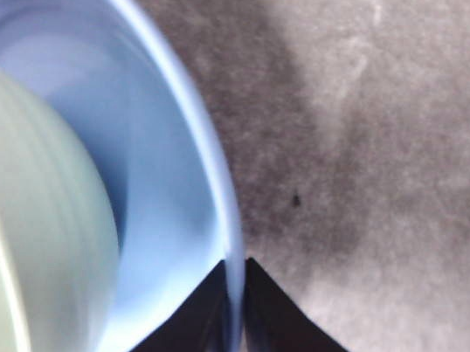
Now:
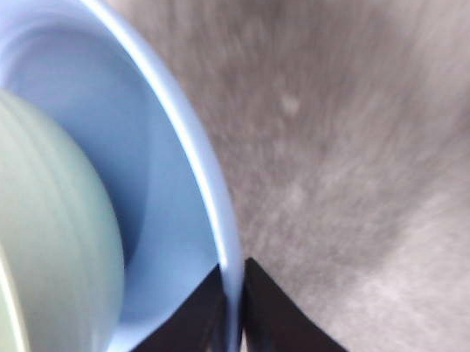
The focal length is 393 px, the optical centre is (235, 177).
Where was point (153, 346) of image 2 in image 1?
on the gripper
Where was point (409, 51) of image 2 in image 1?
out of view
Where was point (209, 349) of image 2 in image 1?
on the gripper
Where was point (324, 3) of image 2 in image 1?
out of view
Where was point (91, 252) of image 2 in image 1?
moved
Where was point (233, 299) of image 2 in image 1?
moved
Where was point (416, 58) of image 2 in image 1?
out of view
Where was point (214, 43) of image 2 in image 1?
out of view
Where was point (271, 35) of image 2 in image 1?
out of view
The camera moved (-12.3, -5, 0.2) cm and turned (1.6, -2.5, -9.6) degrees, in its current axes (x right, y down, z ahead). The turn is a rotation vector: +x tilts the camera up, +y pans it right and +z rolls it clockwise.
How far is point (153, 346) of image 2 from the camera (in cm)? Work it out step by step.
Same point in image 1: it moves with the camera, so can't triangulate
Depth: about 7.6 cm
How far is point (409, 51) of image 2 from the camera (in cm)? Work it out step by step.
Same point in image 1: out of view, so can't triangulate
Depth: about 15.2 cm
